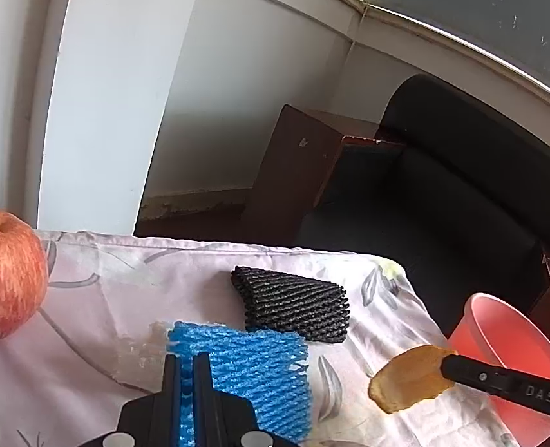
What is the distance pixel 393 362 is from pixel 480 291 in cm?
87.1

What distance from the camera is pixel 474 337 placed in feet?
1.288

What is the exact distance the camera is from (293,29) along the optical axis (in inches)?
52.42

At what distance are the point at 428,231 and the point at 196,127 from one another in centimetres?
82.0

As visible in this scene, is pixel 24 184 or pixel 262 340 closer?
pixel 262 340

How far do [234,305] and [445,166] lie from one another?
1.128m

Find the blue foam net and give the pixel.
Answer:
[256, 377]

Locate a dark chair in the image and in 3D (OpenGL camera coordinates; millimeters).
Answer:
[468, 210], at (617, 55, -1151)

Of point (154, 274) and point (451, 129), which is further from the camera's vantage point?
point (451, 129)

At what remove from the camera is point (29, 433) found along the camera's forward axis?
158 millimetres

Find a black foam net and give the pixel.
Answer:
(291, 306)

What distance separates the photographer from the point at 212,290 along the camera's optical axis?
32.5 cm

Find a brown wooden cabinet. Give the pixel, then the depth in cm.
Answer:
[294, 178], 96.6 cm

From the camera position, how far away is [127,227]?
0.956 meters

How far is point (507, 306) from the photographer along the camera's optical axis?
51.1cm

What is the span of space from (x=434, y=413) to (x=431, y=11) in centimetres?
154.9

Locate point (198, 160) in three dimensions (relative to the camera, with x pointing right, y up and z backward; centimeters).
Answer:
(-26.3, 22.4, -137.2)

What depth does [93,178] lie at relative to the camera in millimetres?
800

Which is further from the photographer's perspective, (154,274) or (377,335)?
(377,335)

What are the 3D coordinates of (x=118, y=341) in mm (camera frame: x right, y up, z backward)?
(-104, -79, -242)

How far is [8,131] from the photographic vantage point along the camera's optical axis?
681 mm
